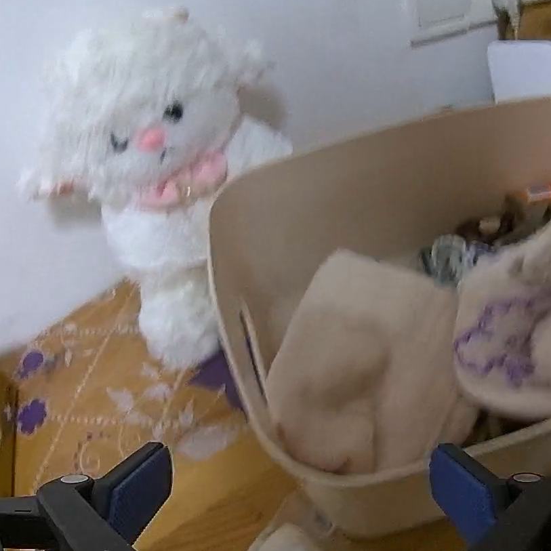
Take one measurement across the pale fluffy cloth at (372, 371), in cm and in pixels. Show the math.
Physical size ≈ 9.0 cm
Endpoints: (281, 344), (462, 398)
Size in the image = √((462 - 281)² + (398 - 344)²) = 189 px
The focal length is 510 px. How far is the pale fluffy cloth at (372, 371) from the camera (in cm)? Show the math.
Distance from the camera = focal length · physical size / size in the image = 510 · 9.0 / 189 = 24.3 cm
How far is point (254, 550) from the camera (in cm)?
25.2
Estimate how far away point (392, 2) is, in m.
0.401
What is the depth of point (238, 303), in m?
0.270
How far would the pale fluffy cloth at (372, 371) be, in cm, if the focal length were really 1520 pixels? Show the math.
Distance from the camera = focal length · physical size / size in the image = 1520 · 9.0 / 189 = 72.4 cm
